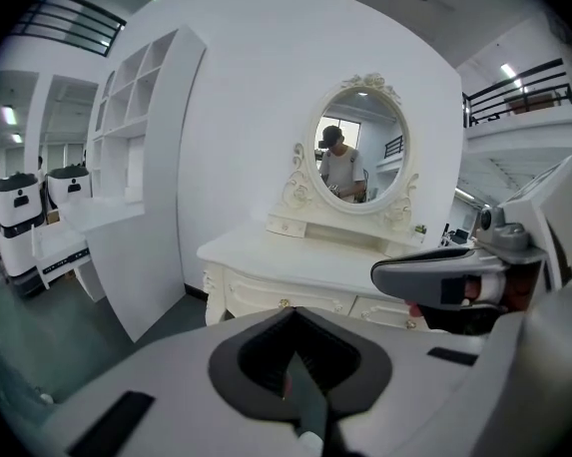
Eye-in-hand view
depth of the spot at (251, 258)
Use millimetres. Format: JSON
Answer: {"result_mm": 426}
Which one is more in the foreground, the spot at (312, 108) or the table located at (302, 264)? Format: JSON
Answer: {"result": "table located at (302, 264)"}
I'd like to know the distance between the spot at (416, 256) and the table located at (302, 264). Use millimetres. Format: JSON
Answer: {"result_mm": 342}
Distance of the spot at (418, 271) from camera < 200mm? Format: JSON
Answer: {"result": true}
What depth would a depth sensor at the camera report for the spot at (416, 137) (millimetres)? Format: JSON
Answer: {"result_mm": 521}
